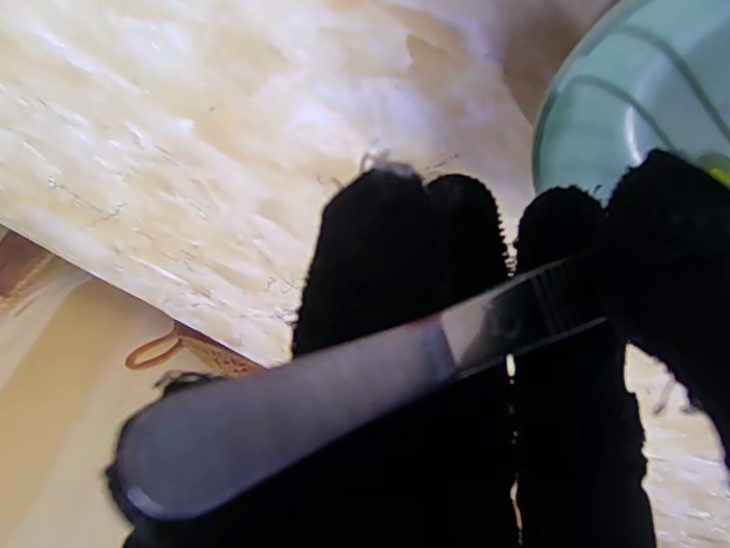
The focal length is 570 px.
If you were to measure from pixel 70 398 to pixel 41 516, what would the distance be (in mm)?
58

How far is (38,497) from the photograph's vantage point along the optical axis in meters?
0.304

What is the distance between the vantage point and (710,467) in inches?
11.67

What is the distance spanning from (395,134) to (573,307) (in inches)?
3.44

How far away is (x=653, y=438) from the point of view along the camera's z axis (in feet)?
0.940

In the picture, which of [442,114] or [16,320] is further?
[16,320]

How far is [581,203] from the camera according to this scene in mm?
98

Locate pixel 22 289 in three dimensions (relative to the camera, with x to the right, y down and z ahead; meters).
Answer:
(-0.174, 0.008, 0.325)

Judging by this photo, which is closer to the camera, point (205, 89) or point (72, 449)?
point (205, 89)

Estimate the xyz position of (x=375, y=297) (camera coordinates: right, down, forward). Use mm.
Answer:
(2, 3, 78)

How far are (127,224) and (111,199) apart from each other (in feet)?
0.062

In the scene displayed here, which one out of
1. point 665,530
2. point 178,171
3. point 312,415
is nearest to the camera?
point 312,415

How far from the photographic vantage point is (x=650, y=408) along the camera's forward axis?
255 millimetres

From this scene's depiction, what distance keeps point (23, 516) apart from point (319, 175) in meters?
0.236

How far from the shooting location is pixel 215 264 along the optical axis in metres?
0.285

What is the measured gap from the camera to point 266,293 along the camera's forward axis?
29.4 cm

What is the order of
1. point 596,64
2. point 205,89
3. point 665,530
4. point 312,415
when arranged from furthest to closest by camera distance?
point 665,530 > point 205,89 > point 596,64 > point 312,415

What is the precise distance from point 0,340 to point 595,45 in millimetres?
319

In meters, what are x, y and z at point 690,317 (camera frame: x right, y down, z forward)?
(0.039, 0.005, 0.064)

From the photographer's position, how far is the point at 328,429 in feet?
0.217

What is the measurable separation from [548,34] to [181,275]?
246 mm

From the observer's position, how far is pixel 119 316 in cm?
35.6

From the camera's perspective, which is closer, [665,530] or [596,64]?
[596,64]
